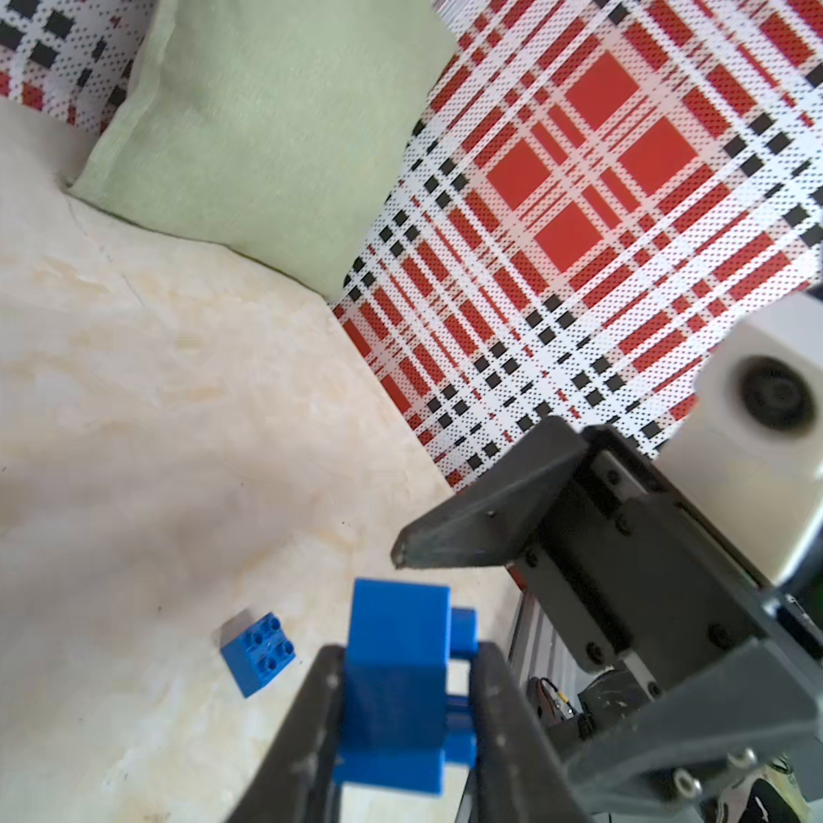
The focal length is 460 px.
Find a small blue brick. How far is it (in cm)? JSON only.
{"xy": [257, 655], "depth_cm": 27.5}
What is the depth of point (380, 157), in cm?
59.9
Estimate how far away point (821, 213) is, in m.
0.57
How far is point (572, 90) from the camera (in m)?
0.64
